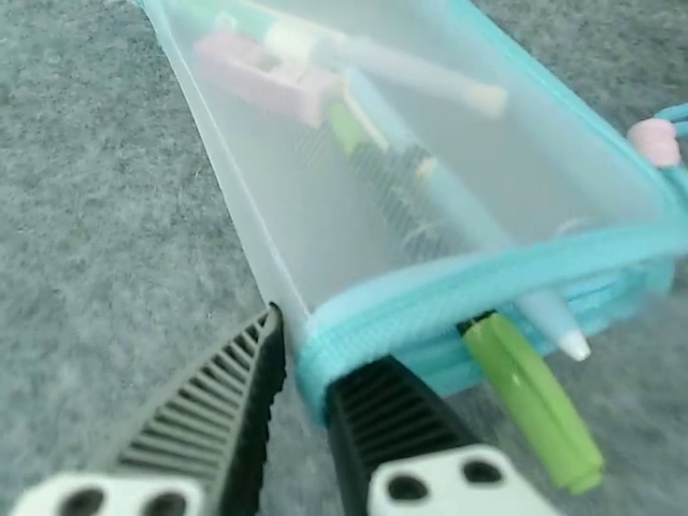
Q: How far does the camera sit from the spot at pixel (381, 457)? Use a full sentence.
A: Relative to the camera, the spot at pixel (381, 457) sits at a depth of 7.8 cm.
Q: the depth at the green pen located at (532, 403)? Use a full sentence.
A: Seen from the camera, the green pen located at (532, 403) lies at a depth of 10.3 cm.
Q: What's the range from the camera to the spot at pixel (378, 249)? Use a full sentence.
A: The camera sees the spot at pixel (378, 249) at a depth of 15.6 cm.
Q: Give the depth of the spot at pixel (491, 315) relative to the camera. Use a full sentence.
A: In this image, the depth of the spot at pixel (491, 315) is roughly 11.5 cm.
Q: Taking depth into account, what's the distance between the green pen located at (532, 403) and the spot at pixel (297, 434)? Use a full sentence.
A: The estimated distance from the spot at pixel (297, 434) to the green pen located at (532, 403) is 9.0 cm.
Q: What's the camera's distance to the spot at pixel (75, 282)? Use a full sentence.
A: The camera depth at the spot at pixel (75, 282) is 18.3 cm.
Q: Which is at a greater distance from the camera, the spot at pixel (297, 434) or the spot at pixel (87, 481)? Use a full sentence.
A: Measured from the camera, the farther of the spot at pixel (297, 434) and the spot at pixel (87, 481) is the spot at pixel (297, 434).
